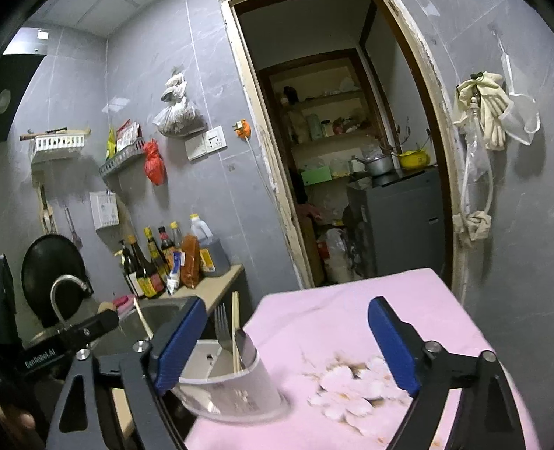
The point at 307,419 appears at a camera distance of 22.3 cm.
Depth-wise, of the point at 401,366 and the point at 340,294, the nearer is the point at 401,366.
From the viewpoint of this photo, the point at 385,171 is 130.9 cm away.
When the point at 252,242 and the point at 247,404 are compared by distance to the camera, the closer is the point at 247,404.
